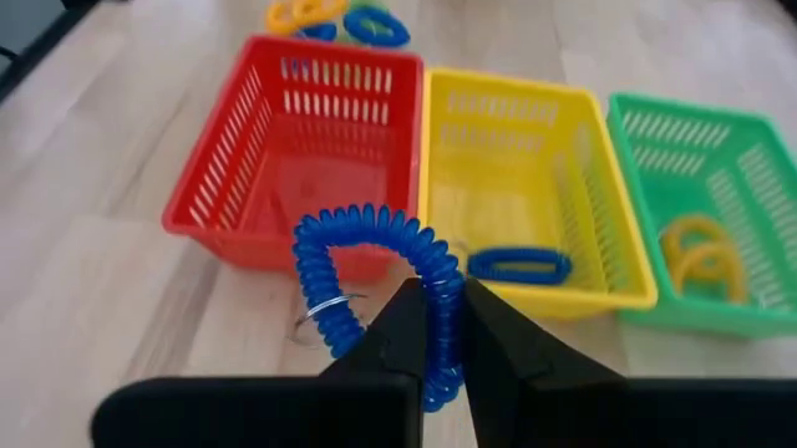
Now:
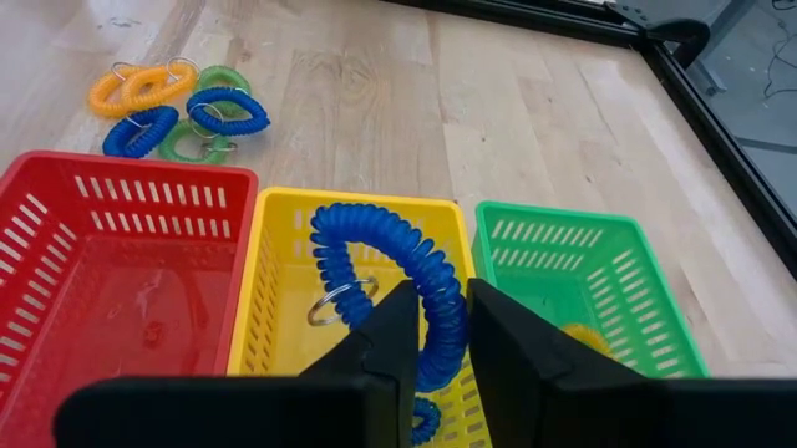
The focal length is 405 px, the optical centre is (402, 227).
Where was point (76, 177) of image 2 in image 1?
[282, 58]
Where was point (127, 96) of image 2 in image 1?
[297, 13]
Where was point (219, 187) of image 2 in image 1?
[388, 71]
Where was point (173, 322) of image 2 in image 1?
[347, 181]
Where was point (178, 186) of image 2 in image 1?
[356, 68]
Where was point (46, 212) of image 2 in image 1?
[258, 90]
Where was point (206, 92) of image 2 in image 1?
[356, 10]
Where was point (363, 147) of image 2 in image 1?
[488, 64]
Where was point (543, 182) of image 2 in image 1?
hidden
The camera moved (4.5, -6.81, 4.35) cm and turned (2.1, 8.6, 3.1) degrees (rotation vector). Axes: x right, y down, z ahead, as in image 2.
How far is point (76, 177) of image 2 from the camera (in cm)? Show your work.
Same point in image 1: (282, 58)
Lens distortion: small
Corrected for the turn = (282, 58) rotated by (-2.1, -8.6, -3.1) degrees = (205, 74)
Parallax in x = 205 - 76 = 129 px
Pixels from centre = 205 - 402 = -197 px
Depth = (focal length * move right - pixels from centre * move ahead) / parallax = (405 * 4.5 - (-197) * 4.35) / 129 = (1822.5 - (-856.95)) / 129 = 2679.45 / 129 = 20.8 cm
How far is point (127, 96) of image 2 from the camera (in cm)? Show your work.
Same point in image 1: (297, 13)
Lens distortion: small
Corrected for the turn = (297, 13) rotated by (-2.1, -8.6, -3.1) degrees = (220, 29)
Parallax in x = 220 - 127 = 93 px
Pixels from centre = 220 - 402 = -182 px
Depth = (focal length * move right - pixels from centre * move ahead) / parallax = (405 * 4.5 - (-182) * 4.35) / 93 = (1822.5 - (-791.7)) / 93 = 2614.2 / 93 = 28.1 cm
